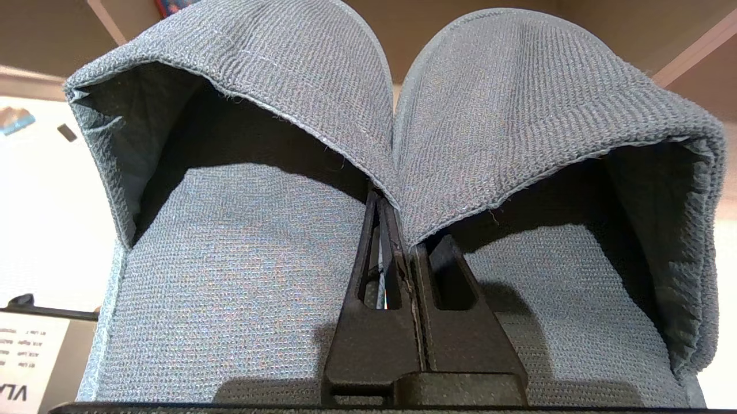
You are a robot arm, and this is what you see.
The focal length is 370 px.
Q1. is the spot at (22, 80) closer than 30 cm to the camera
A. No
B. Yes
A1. A

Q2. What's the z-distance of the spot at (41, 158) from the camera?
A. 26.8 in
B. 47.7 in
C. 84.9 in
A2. A

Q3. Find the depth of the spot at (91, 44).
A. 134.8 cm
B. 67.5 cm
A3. B

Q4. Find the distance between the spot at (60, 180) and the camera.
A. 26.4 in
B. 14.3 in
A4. A

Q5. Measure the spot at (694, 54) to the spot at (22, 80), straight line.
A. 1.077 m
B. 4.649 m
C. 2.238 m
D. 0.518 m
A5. A

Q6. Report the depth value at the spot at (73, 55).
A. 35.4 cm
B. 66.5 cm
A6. B

